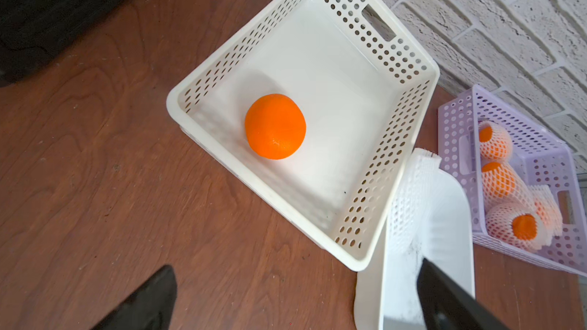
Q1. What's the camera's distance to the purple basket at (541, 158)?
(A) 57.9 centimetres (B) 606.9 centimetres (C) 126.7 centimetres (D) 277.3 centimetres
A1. (A) 57.9 centimetres

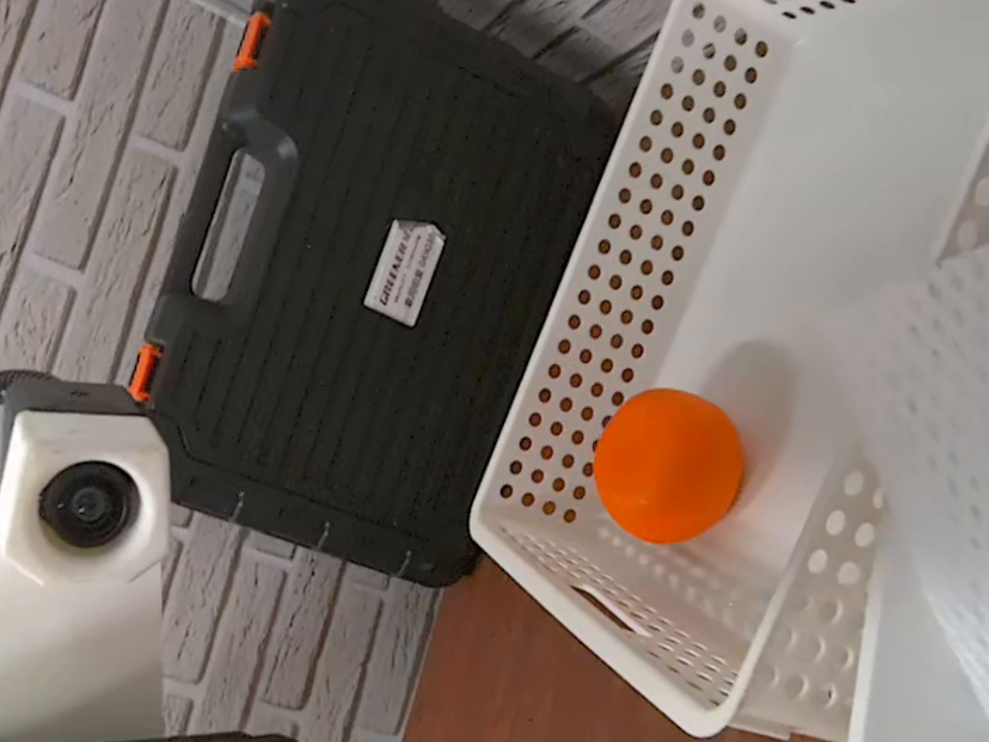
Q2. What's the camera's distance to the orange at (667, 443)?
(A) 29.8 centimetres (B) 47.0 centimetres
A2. (B) 47.0 centimetres

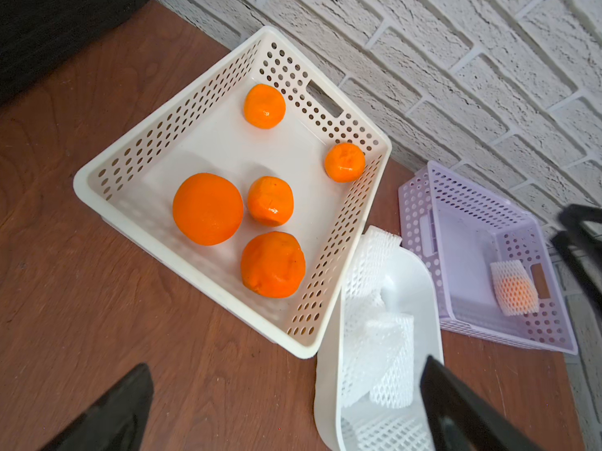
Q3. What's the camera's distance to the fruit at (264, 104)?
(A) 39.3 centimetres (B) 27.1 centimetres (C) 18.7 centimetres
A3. (A) 39.3 centimetres

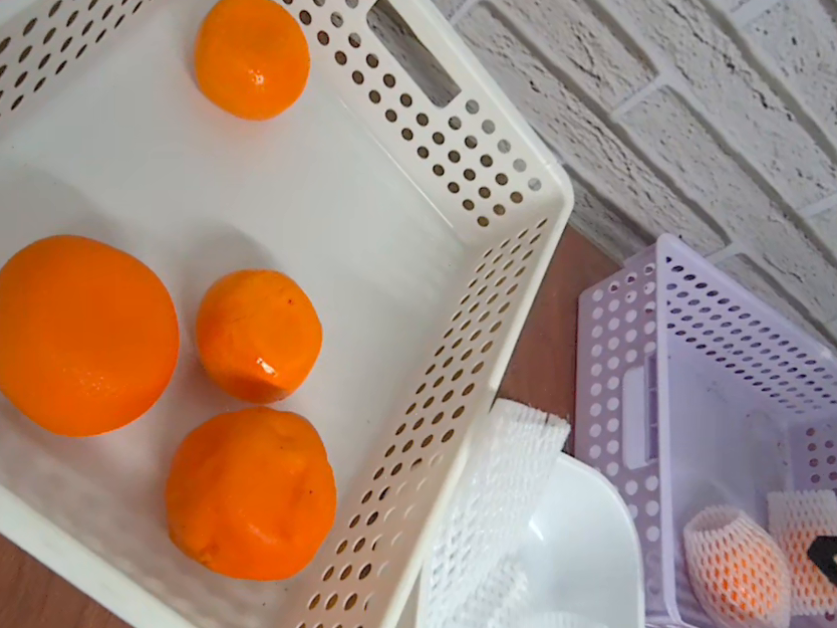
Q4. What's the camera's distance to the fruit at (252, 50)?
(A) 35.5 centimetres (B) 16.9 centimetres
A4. (A) 35.5 centimetres

